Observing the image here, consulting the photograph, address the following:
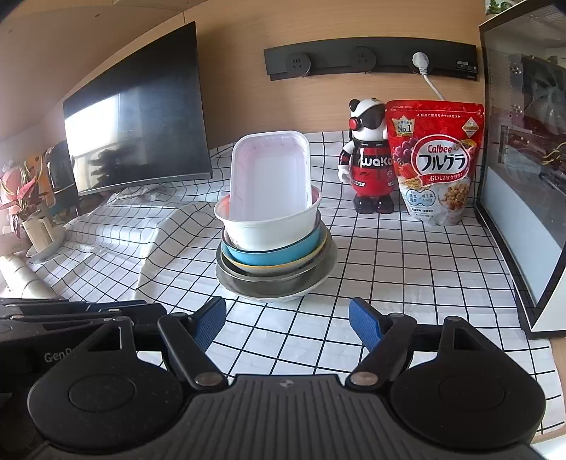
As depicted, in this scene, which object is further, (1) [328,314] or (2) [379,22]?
(2) [379,22]

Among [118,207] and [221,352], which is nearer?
[221,352]

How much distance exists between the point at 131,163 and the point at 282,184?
586mm

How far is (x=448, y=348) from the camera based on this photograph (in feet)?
0.206

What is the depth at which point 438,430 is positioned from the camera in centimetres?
3.6

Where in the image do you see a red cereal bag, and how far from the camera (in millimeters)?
(437,162), 435 millimeters

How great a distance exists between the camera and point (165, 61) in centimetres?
51.5

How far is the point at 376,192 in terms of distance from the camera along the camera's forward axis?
507mm

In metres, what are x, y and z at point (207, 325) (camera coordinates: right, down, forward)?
(-0.035, 0.037, 0.107)

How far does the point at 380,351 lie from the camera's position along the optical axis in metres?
0.068

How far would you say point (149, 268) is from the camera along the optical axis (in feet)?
1.464

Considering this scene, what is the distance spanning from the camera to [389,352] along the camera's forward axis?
0.068m

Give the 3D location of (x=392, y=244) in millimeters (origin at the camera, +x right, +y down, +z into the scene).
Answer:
(186, 8, 442)

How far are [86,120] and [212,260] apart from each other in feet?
2.701

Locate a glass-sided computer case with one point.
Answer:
(527, 177)

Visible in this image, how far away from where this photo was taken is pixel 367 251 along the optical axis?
43.5cm

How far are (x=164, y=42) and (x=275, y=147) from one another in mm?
513

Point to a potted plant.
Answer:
[28,212]

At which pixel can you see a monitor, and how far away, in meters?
(138, 113), 0.602 meters

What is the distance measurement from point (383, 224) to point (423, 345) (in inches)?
17.87
